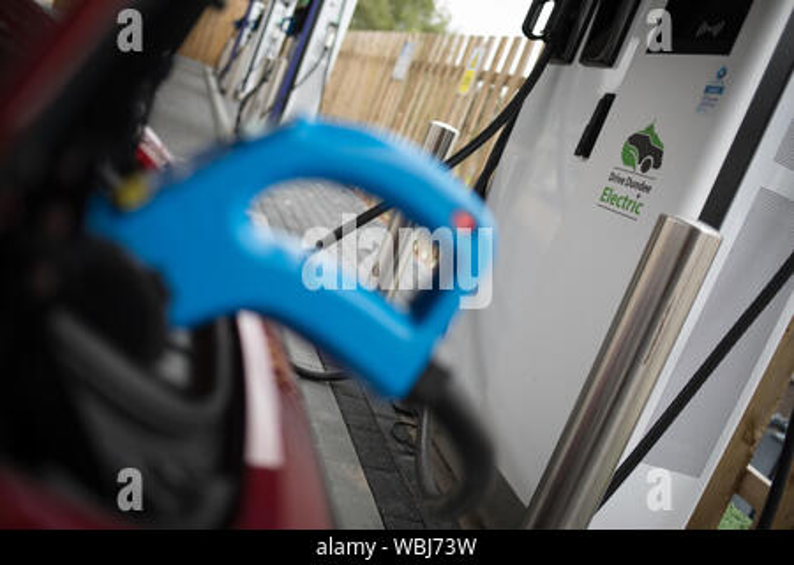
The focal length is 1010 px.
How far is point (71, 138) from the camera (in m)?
1.61
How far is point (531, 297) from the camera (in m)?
3.47
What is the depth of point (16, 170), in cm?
158.6
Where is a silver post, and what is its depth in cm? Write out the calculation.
Location: (623, 375)
Endpoints: (549, 527), (694, 223)
Size in the image = sqrt((694 - 549)**2 + (527 - 223)**2) = 337 px
Real size ~ 82.5 cm
Distance from the camera = focal length * real size / size in the image = 1010 * 82.5 / 337 = 247.3 cm
